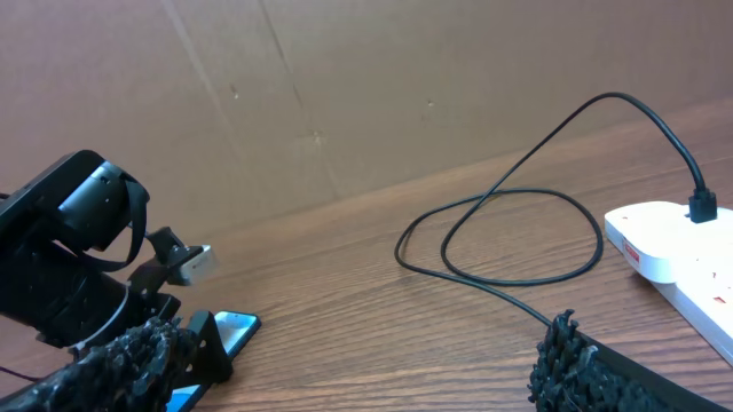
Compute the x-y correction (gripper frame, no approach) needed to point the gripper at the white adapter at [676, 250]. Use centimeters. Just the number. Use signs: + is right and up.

(21.3, -6.2)

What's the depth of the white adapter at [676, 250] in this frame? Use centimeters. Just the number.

25.2

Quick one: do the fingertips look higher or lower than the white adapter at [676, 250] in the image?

lower

